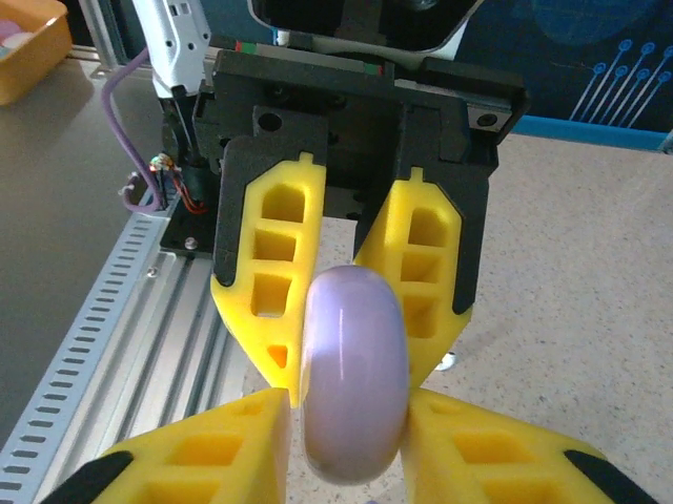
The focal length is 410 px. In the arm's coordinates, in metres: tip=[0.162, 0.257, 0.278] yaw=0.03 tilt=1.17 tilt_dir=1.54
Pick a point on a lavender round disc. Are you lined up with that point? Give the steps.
Lavender round disc: at (353, 359)
Where the gripper would land if it went straight down: (344, 408)
Gap right in the picture ≈ -0.001 m
Gap up in the picture ≈ 0.002 m
Picture right, in the arm's axes = (cos(yaw), sin(yaw)) = (cos(0.03), sin(0.03)) = (1.000, 0.030)
Picture up, in the arm's axes = (-sin(yaw), cos(yaw)) = (-0.030, 1.000)
Move = gap right × picture right + gap up × picture up = -0.001 × (1.000, 0.030) + 0.002 × (-0.030, 1.000) = (-0.001, 0.002) m
New position = tip + move = (0.162, 0.257) + (-0.001, 0.002) = (0.161, 0.259) m
Length of the move = √((-0.001)² + 0.002²) = 0.002 m
Lined up (within 0.02 m)? 0.002 < 0.02, so yes
